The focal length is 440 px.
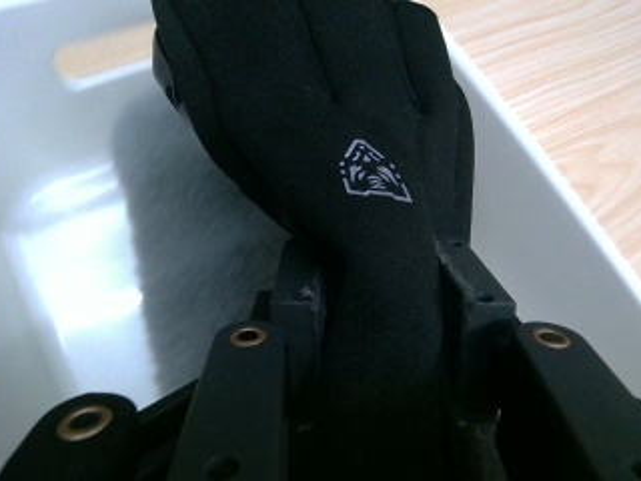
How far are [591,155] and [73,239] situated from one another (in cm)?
31.8

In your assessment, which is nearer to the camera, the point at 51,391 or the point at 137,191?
the point at 51,391

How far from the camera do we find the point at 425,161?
10.8cm

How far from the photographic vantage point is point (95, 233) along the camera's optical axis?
218 millimetres

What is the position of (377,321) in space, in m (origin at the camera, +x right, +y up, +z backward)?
(0.011, -0.015, -0.081)

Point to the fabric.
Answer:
(381, 331)

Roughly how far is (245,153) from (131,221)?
0.15 metres

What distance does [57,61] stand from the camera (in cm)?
17.5

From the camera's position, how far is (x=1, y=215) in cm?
20.9

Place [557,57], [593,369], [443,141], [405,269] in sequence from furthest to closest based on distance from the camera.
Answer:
[557,57], [443,141], [405,269], [593,369]

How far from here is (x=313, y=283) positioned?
8.5 cm

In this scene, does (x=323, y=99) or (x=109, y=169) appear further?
(x=109, y=169)

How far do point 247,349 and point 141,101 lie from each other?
0.593 feet

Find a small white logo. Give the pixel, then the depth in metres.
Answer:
(371, 175), 0.092 metres

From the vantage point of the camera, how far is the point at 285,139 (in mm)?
94

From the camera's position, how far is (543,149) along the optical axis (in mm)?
282

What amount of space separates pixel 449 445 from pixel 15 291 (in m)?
0.20

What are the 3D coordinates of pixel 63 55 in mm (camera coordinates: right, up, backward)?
(-102, 74, -175)

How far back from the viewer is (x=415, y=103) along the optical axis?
119 millimetres
